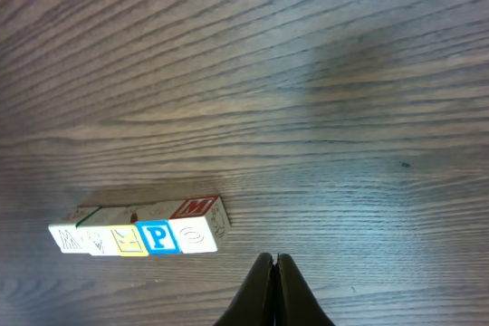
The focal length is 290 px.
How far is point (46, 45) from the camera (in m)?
0.21
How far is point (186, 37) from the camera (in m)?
0.18
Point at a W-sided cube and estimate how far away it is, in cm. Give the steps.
Pixel: (70, 241)
Edge pixels: (74, 211), (74, 253)
Apparent size = 253 - 211 = 42 px
Actual size ~ 3.5 cm
Depth = focal length * actual size / apparent size = 290 * 3.5 / 42 = 24.2 cm
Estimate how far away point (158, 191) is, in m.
0.24
